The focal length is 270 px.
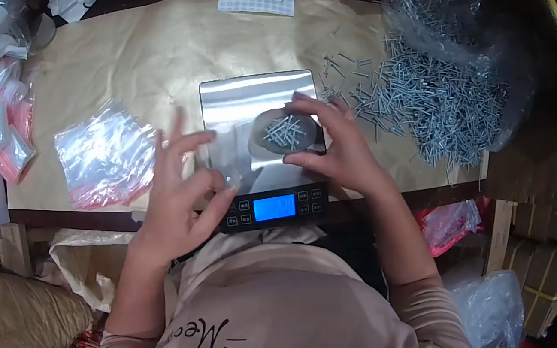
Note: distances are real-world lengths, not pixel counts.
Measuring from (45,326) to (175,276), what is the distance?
41.1 cm

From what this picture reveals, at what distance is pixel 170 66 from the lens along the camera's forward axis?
1.175 feet

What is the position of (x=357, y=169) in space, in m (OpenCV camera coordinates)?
(0.089, -0.004, 0.289)

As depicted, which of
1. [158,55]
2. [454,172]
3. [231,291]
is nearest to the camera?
[231,291]

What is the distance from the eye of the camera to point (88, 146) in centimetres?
32.8

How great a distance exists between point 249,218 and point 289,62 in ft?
0.81

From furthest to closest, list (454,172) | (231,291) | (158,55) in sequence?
(454,172) > (158,55) > (231,291)

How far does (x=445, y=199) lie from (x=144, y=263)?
1.771 ft

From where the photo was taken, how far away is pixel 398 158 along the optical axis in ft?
1.42

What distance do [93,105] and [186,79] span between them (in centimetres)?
16.1

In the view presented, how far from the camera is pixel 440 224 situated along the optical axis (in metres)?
0.67

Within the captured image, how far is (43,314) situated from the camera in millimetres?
379

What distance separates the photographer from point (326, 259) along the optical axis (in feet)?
1.17

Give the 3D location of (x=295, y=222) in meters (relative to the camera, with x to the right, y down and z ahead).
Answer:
(0.028, 0.074, 0.403)

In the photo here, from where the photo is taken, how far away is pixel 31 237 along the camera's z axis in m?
0.46

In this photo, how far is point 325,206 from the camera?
40.0cm

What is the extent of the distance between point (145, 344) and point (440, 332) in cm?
34.9

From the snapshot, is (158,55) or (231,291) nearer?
(231,291)

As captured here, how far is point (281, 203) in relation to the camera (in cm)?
38.4

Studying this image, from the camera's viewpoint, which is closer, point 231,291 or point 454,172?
point 231,291

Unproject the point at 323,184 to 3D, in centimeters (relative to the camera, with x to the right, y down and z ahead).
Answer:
(6.6, 1.6, 38.8)

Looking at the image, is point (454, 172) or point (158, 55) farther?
point (454, 172)

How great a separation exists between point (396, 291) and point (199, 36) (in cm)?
48.8
